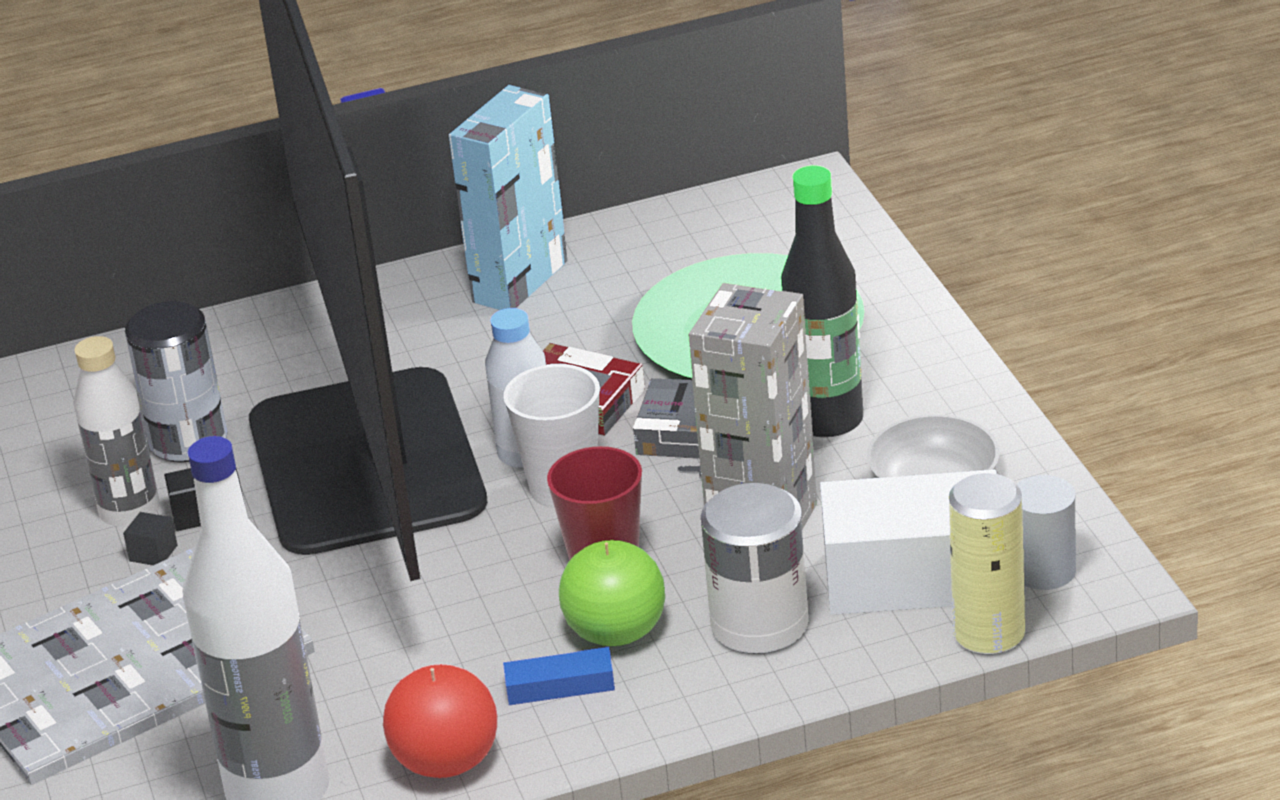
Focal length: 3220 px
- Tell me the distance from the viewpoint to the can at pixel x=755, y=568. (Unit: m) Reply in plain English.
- Estimated at 2.35 meters.
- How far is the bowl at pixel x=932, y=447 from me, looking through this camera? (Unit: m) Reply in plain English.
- 2.58 meters, roughly.
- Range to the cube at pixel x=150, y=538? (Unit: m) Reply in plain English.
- Around 2.54 meters.
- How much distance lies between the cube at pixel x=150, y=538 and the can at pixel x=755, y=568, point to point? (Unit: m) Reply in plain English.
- I get 0.51 meters.
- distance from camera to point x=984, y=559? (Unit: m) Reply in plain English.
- I'd say 2.32 meters.
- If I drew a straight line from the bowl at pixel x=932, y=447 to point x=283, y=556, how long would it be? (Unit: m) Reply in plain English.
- The distance is about 0.53 meters.
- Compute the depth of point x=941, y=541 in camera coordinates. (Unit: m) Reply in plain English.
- 2.39 meters.
